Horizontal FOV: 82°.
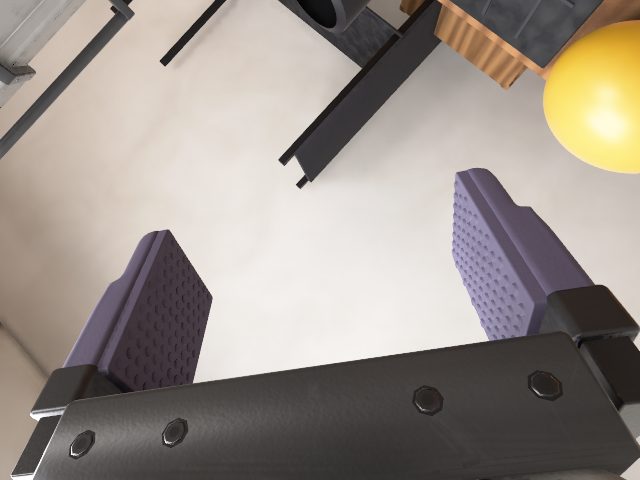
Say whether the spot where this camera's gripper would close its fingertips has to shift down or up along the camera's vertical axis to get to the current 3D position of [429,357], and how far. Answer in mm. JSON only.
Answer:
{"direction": "down", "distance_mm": 19}

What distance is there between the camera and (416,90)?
1.544m

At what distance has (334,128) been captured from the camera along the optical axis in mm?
1259

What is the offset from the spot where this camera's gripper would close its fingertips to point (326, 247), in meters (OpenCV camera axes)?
(0.028, 0.030, 1.389)

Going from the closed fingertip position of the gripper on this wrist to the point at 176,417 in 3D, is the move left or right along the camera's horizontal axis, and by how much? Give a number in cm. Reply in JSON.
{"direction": "left", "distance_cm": 2.5}

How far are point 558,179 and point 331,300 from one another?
101.9 cm

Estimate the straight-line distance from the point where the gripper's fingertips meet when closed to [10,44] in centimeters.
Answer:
50.7

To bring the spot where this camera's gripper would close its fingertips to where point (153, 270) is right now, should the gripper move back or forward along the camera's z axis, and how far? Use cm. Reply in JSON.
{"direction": "back", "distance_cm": 2.0}

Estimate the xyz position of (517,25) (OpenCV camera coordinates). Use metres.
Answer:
(0.373, -0.406, 0.692)

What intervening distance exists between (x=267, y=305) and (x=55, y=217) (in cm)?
107.0

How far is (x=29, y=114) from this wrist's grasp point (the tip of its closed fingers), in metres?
0.551

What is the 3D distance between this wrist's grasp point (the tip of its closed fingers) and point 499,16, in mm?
798

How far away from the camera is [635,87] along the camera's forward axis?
1.548 ft

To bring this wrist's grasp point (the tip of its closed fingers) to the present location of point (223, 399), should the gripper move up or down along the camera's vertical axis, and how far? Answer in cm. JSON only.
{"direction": "down", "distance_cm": 2.8}

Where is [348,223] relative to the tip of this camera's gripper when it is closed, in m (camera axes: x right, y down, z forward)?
(0.119, -0.070, 1.389)

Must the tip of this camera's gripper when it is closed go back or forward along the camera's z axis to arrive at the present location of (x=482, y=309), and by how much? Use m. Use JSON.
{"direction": "back", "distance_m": 0.020}

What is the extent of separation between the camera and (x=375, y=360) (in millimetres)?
65

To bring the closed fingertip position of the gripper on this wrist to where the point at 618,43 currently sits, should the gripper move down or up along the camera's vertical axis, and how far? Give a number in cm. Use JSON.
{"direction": "up", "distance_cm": 26.3}

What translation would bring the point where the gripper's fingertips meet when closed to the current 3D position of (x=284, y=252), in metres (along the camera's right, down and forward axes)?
(-0.148, 0.052, 1.407)

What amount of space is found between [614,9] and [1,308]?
228.7 centimetres
